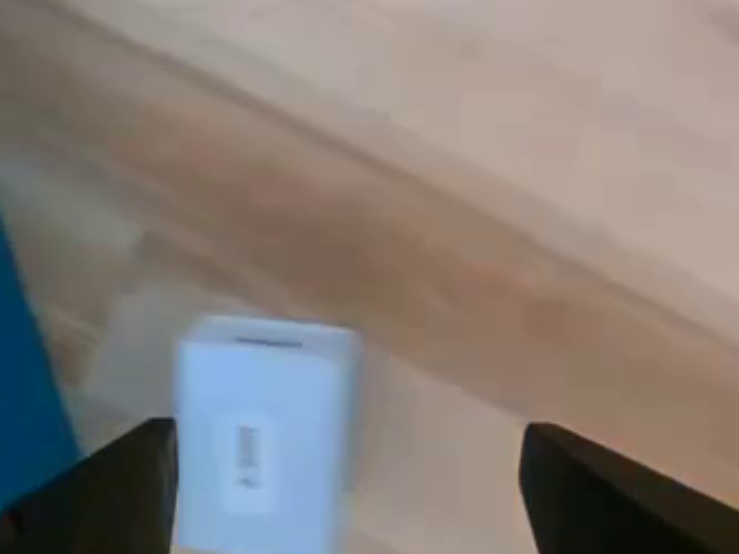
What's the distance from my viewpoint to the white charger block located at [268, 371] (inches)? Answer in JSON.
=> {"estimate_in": 5.3}
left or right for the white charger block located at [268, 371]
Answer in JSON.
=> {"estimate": "left"}
